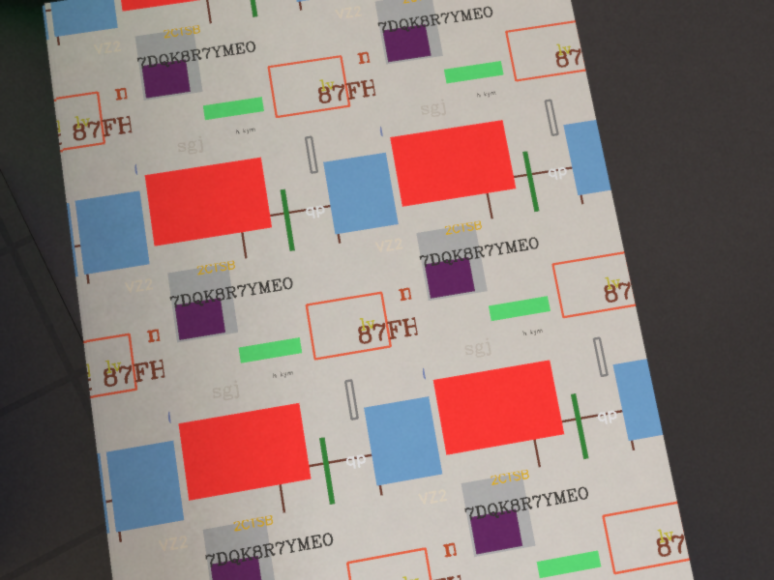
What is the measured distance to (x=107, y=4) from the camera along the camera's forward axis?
0.229 meters

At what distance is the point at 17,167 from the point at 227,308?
0.258ft

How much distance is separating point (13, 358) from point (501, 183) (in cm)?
14.4

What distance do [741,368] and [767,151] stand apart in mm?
66

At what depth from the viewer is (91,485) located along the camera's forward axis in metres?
0.225

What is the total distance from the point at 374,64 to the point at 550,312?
84 mm

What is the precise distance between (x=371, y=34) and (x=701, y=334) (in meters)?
0.128

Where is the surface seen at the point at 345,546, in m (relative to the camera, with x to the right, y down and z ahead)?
(-0.011, 0.066, 0.211)

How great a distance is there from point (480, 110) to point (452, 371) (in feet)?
0.239

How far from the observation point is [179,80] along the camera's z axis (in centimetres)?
22.7

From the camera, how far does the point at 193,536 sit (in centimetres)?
21.0

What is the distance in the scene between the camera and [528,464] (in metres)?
0.216

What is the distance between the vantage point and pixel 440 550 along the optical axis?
212 millimetres

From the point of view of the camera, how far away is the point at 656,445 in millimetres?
218

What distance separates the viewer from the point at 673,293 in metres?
0.239

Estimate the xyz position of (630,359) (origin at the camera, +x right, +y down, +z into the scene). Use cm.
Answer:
(6.5, 1.9, 22.0)

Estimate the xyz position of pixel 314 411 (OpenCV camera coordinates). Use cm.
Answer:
(-1.9, 3.2, 21.6)

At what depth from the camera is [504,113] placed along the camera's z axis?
22.9 centimetres

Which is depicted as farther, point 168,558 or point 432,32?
point 432,32
